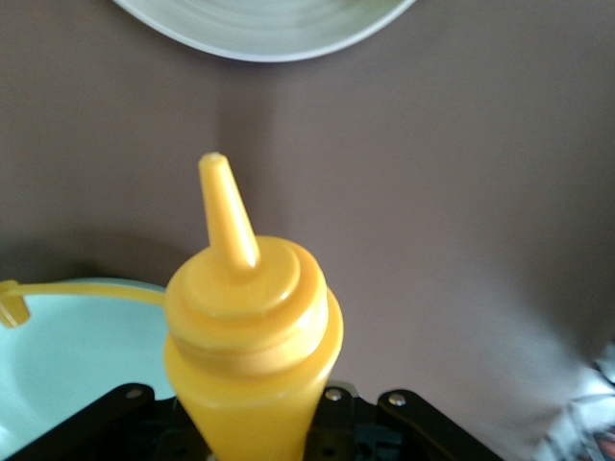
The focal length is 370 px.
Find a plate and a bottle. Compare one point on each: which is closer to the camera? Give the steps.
Plate: at (261, 31), depth ≈ 18.2 cm
Bottle: at (253, 346), depth ≈ 9.8 cm
Depths: 9.8 < 18.2
Answer: bottle
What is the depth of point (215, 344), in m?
0.098
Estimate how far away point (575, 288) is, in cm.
31.3
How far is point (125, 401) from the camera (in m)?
0.100
